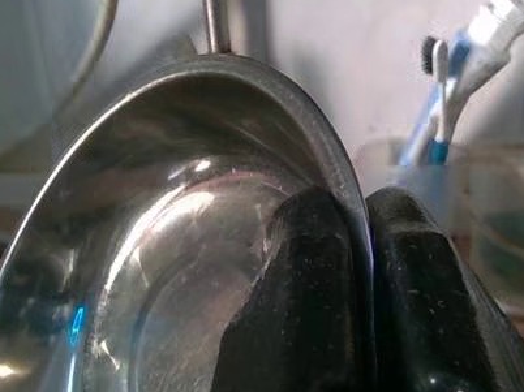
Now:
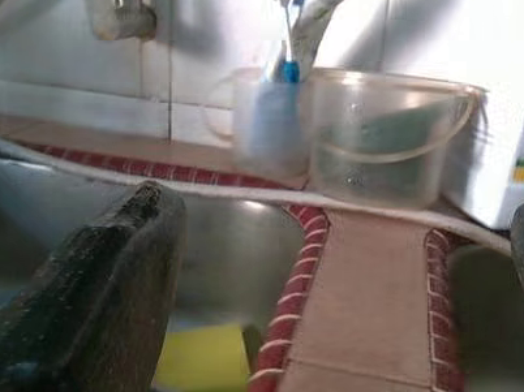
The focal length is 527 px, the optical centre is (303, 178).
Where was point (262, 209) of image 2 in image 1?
hidden
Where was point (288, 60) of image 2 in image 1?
[438, 140]
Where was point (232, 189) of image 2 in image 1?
hidden
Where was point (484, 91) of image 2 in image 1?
out of view
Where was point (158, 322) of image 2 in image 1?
on the gripper
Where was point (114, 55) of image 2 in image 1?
hidden
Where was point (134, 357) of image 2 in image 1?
on the gripper
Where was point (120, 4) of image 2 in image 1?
hidden
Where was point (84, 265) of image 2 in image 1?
on the gripper
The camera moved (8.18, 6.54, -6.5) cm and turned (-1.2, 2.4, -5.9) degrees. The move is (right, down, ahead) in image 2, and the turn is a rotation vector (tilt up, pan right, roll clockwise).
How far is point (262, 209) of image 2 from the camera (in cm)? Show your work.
Same point in image 1: hidden, so can't triangulate
Depth ~ 40.2 cm
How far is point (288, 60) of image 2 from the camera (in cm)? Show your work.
Same point in image 1: (438, 140)
Lens distortion: small
Corrected for the turn = (438, 140) rotated by (1.2, -2.4, 5.9) degrees = (419, 142)
Shift in x = 419 - 288 = 131 px
Pixels from centre = 419 - 303 = 116 px
Depth = (focal length * move right - pixels from centre * move ahead) / shift = (527 * 8.18 - 116 * (-6.5)) / 131 = (4310.86 - (-754)) / 131 = 5064.86 / 131 = 38.7 cm
